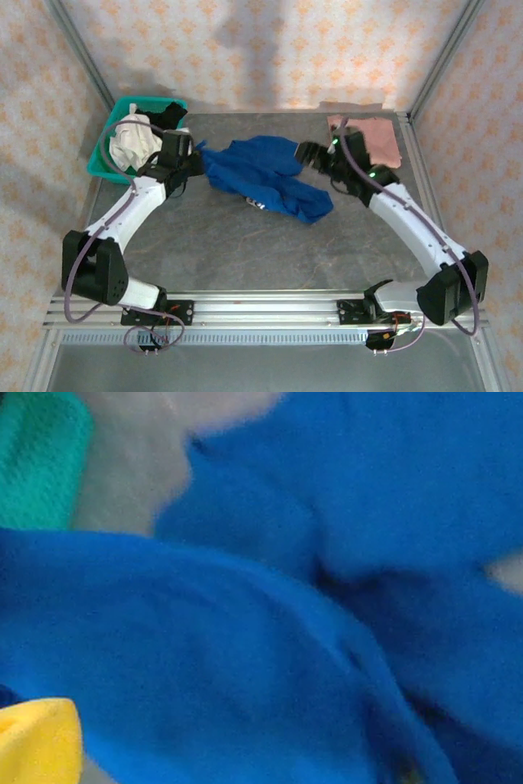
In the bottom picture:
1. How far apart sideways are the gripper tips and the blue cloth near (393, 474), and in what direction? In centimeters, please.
5.4 centimeters right, more or less.
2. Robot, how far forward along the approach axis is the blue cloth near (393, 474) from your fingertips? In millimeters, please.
292 millimeters forward.
